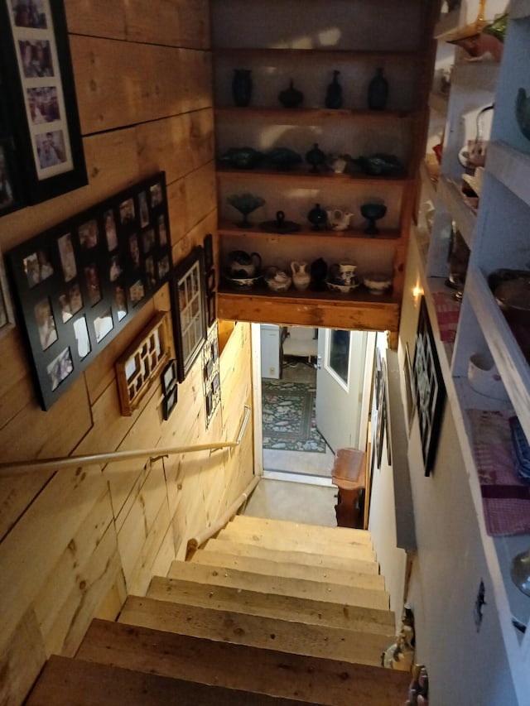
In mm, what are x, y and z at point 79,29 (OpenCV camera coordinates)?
(-560, -976, 1618)

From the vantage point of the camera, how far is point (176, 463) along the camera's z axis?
115 inches

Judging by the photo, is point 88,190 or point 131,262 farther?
point 131,262

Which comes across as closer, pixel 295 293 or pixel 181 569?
pixel 181 569

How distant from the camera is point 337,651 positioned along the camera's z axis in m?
2.11

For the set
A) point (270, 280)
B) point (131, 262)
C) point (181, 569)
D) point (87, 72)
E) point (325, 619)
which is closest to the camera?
point (87, 72)

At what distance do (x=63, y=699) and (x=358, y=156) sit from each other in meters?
3.02

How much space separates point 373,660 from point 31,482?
4.88ft

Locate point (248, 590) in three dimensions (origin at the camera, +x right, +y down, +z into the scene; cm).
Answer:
(-8, 116, 262)

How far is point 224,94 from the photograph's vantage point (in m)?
3.22

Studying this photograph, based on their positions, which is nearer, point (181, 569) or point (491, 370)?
point (491, 370)

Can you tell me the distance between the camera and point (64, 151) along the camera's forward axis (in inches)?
60.3

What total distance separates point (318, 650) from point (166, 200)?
6.47 ft

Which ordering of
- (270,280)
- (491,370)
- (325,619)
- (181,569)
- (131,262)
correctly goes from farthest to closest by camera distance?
(270,280)
(181,569)
(325,619)
(131,262)
(491,370)

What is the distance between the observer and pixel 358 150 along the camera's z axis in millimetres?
3262

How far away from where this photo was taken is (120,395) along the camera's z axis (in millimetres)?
2064

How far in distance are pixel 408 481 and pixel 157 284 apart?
1.43 metres

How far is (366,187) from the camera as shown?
3334 millimetres

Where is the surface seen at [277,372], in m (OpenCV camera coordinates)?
(0.16, 0.24, 6.83)

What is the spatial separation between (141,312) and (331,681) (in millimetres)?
1530

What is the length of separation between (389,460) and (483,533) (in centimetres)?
190

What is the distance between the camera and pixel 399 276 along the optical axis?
340 centimetres

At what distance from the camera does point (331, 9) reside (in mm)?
2912
